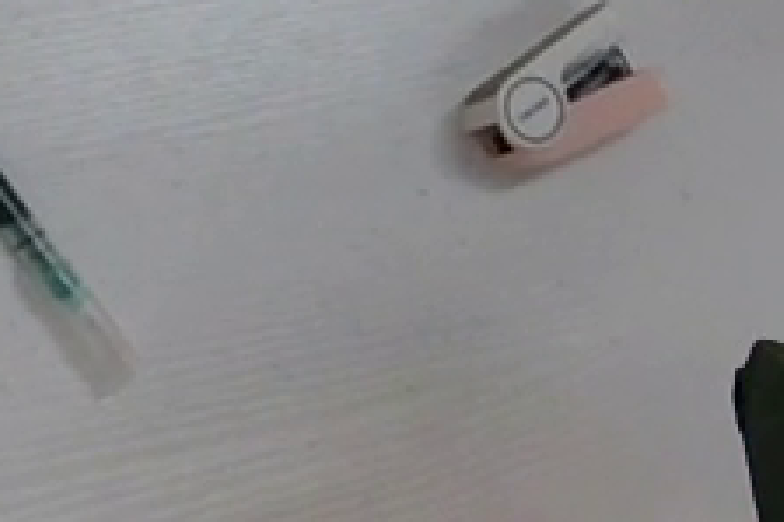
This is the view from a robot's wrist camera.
[request] On a centred gripper, which side is a bumper pad against the stapler least needed, left or right?
[reply] left
[request] Which vertical edge of the frame is the closest one to the stapler, left or right?
[reply] right
